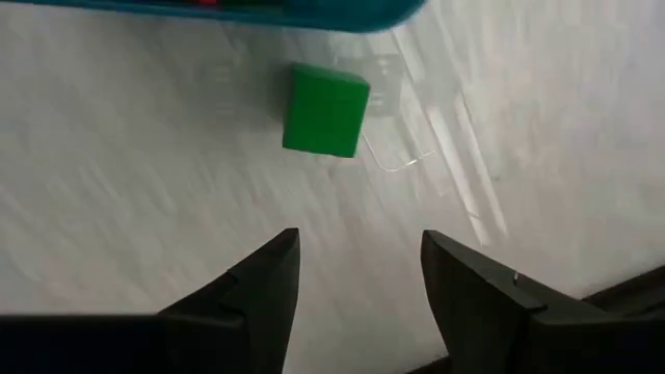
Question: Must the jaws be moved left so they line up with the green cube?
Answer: Yes.

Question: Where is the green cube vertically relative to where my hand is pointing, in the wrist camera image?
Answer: Up: 1.5 in.

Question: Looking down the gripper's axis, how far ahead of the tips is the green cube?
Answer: 1.6 in.

